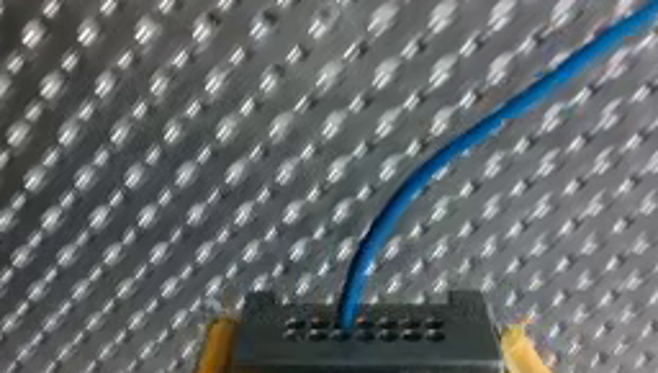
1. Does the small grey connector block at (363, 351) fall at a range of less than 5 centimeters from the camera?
no
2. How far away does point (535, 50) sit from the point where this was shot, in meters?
0.267 meters
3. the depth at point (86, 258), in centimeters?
33.5 centimeters
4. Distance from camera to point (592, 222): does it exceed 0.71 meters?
no
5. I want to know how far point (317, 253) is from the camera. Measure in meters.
0.325 meters
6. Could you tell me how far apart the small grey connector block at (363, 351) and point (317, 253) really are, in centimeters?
21.1 centimeters
